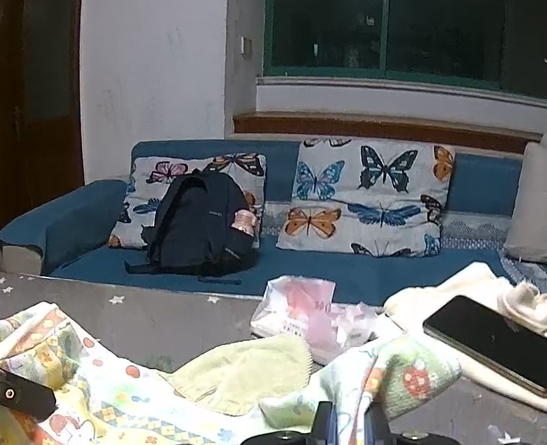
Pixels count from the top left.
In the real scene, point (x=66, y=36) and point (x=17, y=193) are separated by 98 centimeters, point to point.
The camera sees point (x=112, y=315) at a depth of 57 centimeters.
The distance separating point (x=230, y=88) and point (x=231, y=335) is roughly 179 centimeters.
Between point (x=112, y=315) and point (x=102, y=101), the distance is 185 centimeters.
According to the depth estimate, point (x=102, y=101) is 216 centimeters from the camera.
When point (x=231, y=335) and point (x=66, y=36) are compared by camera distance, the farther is point (x=66, y=36).
